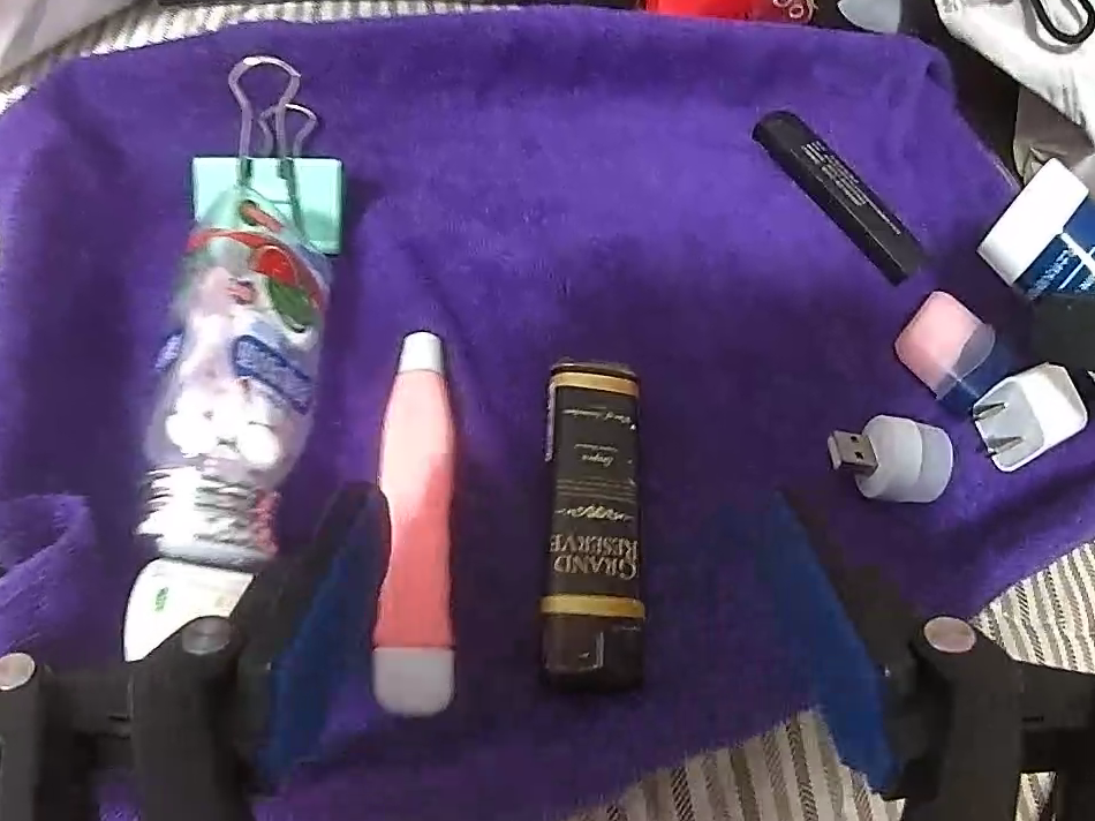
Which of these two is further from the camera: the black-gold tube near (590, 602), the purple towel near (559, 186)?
The purple towel lies farther out.
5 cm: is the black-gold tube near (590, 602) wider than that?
no
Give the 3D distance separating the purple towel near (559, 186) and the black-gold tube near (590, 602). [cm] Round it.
approx 13 cm
